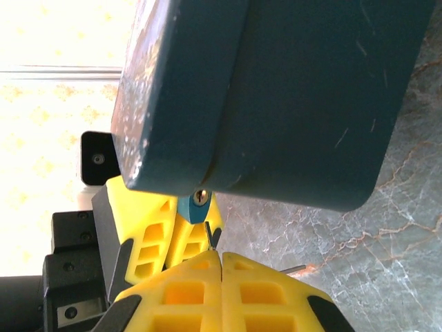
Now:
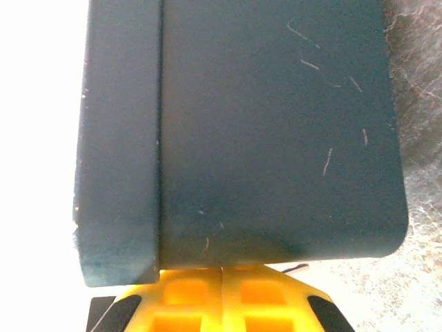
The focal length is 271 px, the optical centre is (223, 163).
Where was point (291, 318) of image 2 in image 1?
on the gripper
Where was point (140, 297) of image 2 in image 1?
on the gripper
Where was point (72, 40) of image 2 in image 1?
out of view
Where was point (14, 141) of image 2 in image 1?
out of view
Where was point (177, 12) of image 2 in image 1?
out of view
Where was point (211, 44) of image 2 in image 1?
out of view
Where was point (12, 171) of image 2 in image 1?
out of view
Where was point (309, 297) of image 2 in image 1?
on the gripper
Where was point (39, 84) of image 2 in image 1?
out of view
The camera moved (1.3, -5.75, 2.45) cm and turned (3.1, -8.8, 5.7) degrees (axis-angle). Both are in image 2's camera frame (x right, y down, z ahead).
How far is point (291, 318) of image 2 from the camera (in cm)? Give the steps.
Same point in image 1: it moves with the camera, so can't triangulate
Depth by eye ~ 5.8 cm
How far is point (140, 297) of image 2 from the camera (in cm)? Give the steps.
Same point in image 1: it moves with the camera, so can't triangulate
Depth by eye ~ 6.3 cm
